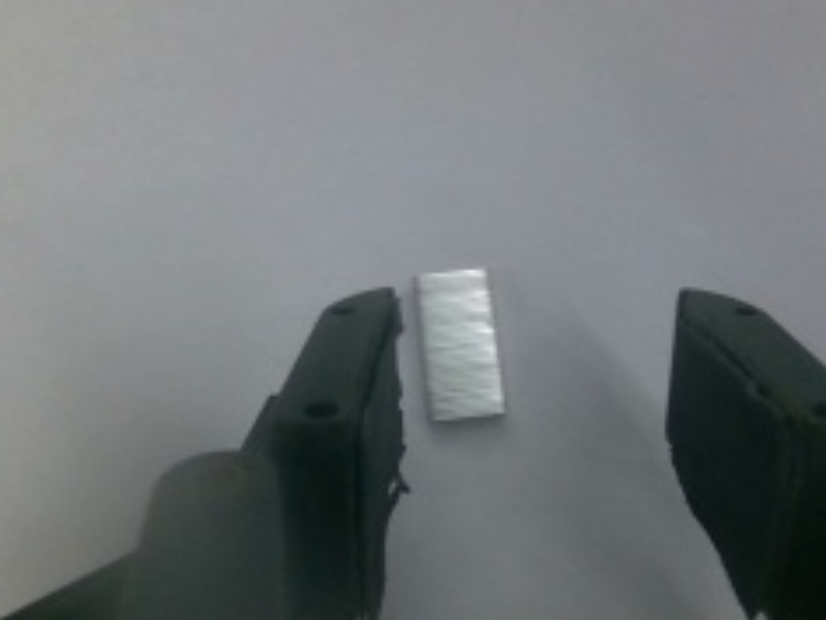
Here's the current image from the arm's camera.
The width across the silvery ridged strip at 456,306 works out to 0.5 in.
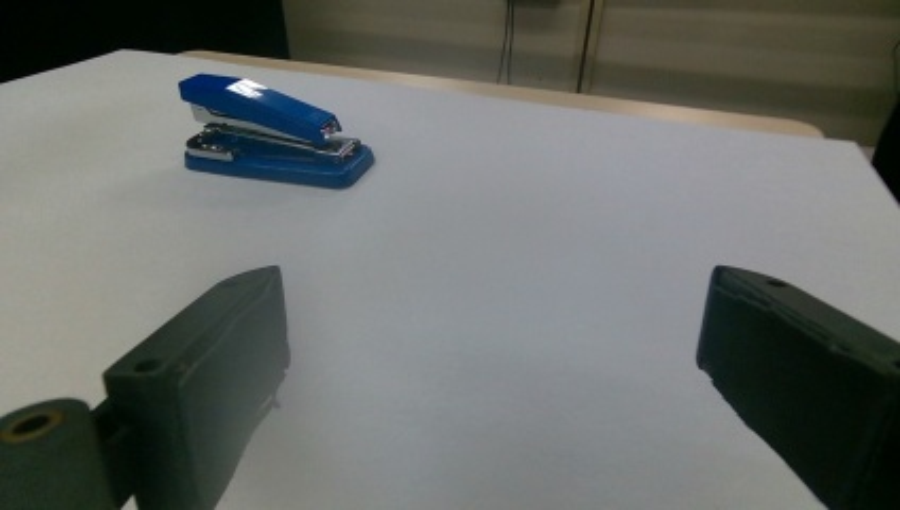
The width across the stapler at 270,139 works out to 2.4 in.
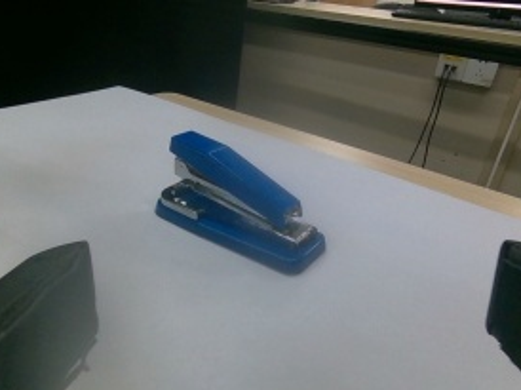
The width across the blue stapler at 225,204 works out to 2.3 in.
